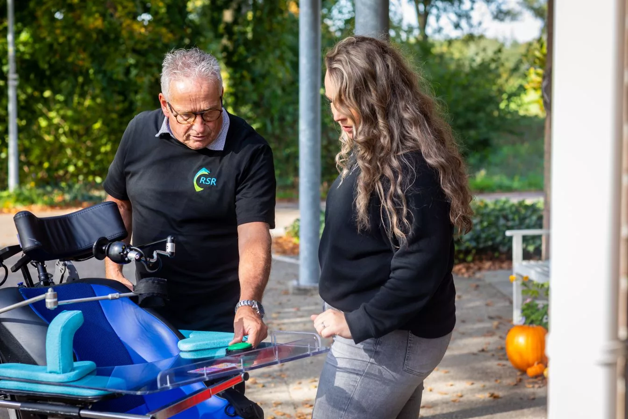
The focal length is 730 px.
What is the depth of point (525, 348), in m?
5.008
